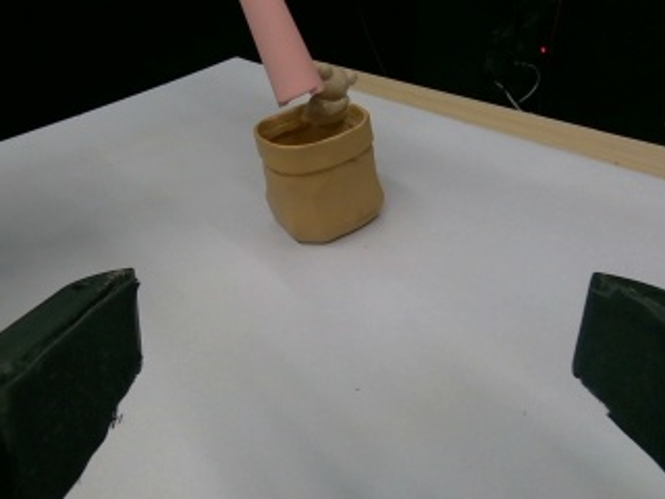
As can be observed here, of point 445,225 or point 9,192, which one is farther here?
point 9,192

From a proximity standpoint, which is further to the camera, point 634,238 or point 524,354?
point 634,238

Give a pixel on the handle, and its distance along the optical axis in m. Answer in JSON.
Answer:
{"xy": [279, 48], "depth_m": 0.258}

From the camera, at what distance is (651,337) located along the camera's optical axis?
0.071 m

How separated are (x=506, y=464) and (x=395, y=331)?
0.278ft

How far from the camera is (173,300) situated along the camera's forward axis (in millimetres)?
290

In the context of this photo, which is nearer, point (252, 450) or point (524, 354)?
point (252, 450)

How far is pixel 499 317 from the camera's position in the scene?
0.257 metres

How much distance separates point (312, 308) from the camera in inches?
10.79

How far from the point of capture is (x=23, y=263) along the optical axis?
0.335m

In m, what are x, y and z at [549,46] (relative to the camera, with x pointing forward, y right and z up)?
(1.473, 0.694, 0.650)

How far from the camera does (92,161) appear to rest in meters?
0.454

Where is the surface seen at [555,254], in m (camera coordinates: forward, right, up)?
(0.293, 0.141, -0.003)

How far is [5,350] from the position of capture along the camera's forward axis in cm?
5.9

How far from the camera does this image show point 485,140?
1.343 ft

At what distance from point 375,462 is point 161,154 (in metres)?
0.369

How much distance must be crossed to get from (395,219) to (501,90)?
52.13 inches

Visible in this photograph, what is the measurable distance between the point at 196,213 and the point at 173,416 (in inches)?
7.17
